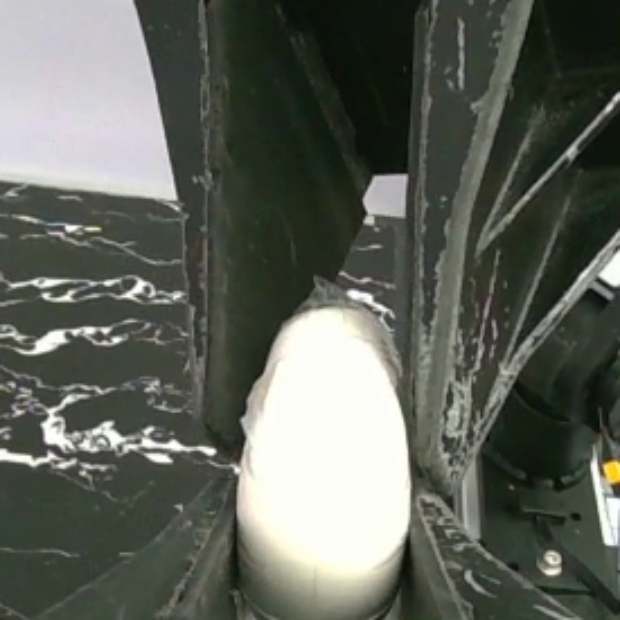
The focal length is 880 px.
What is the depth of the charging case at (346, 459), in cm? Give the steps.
Real span ≈ 2.3 cm
Edges: (242, 459), (409, 459)
Span in pixels = 409 - 242 = 167 px
Depth = focal length × real span / span in pixels = 880 × 2.3 / 167 = 12.1 cm
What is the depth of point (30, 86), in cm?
73.2
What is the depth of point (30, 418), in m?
0.543
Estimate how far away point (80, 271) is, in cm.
64.7
